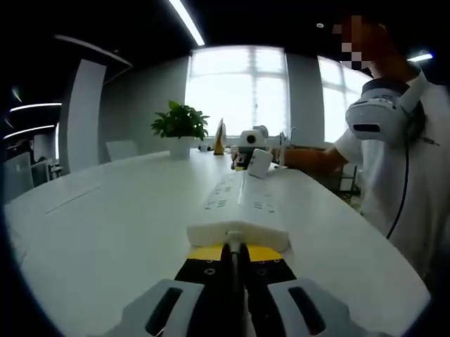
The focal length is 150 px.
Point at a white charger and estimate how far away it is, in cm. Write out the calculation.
Position in the image: (259, 163)
Edges: (250, 160), (268, 167)
Apparent span = √((268 − 250)² + (167 − 160)²) = 19 px
Physical span ≈ 4.6 cm
Depth = focal length × physical span ÷ apparent span = 150 × 4.6 ÷ 19 = 36.3 cm
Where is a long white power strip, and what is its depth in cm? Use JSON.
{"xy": [239, 196], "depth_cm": 15.8}
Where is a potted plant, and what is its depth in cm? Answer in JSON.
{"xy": [180, 123], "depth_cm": 81.7}
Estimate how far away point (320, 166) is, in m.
0.442
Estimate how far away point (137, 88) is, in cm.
217.3
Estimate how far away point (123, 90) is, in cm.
219.3
